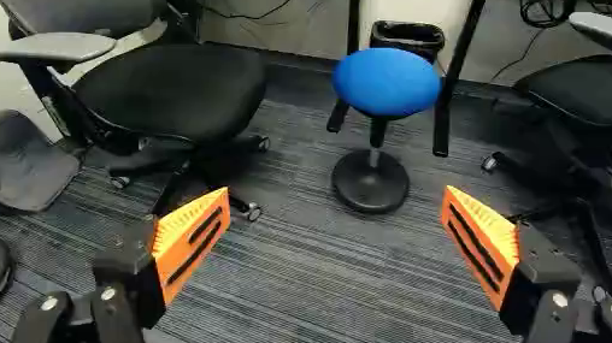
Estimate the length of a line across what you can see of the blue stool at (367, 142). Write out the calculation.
Actual size ≈ 59.6 cm
Opposite edges: (348, 205), (397, 49)
Apparent size = sqrt((397 - 348)^2 + (205 - 49)^2) = 164 px
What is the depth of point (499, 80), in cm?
167.5
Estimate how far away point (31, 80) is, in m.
0.605
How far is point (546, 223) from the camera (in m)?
1.107
